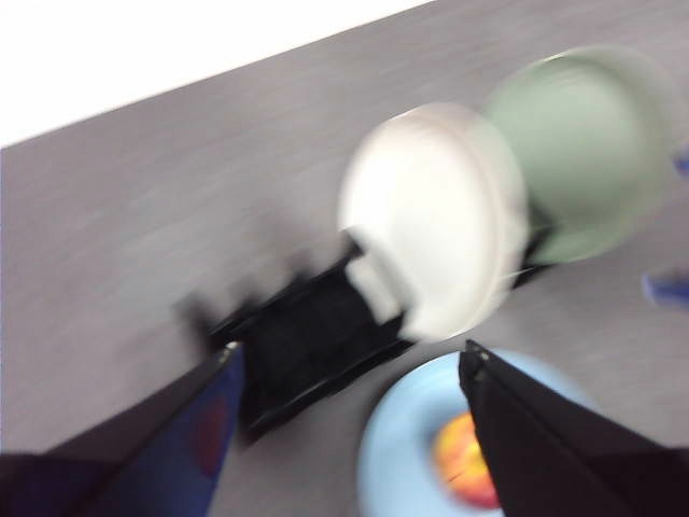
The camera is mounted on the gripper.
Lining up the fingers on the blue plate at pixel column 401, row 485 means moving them 40 mm to the right and 244 mm down.
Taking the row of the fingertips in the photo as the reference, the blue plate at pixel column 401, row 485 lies below it.
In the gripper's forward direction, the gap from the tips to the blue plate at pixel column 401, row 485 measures 199 mm.
